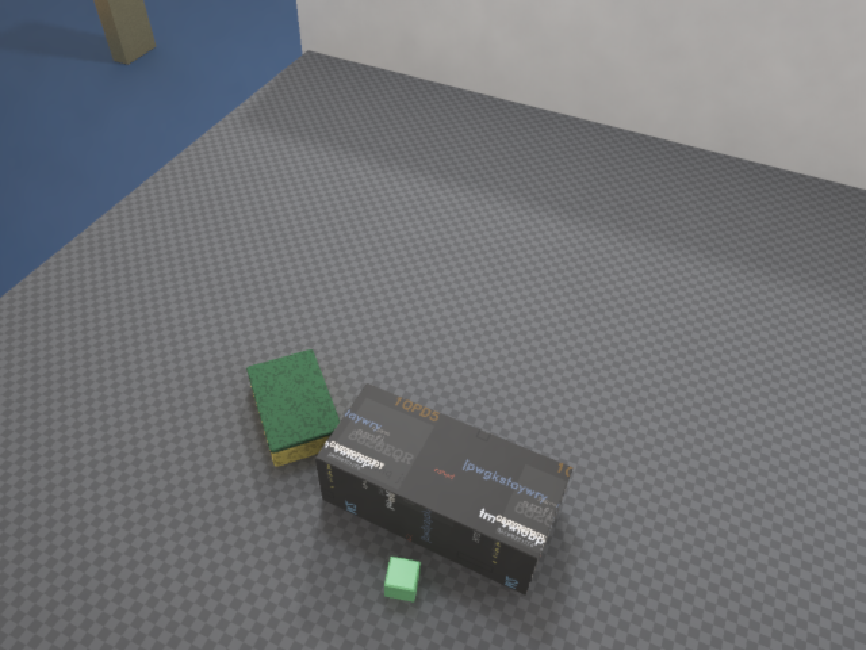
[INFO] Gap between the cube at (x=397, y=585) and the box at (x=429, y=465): 2 cm
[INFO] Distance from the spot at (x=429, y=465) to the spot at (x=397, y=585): 9 cm
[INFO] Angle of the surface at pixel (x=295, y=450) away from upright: 2°
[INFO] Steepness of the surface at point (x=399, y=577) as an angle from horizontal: 0°
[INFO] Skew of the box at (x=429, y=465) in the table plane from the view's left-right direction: 26°
